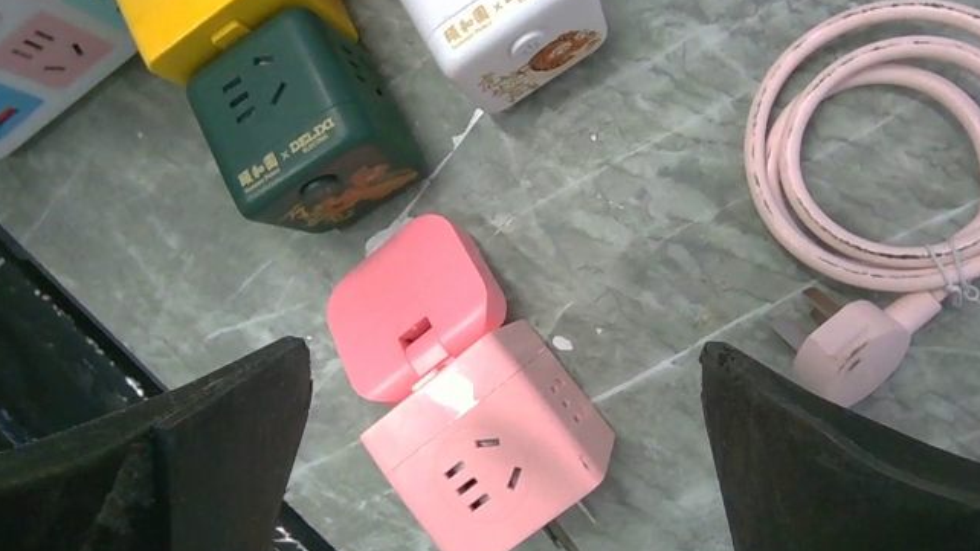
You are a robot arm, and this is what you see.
To land on the flatter pink block at (415, 307), should the pink cube at (489, 449) move up or down on screen? -> Up
Left or right: which lateral move takes the gripper toward the flatter pink block at (415, 307)? -> Left
If the gripper were moved 0.88 in forward, would its fingertips stop short of the pink cube at (489, 449)? -> No
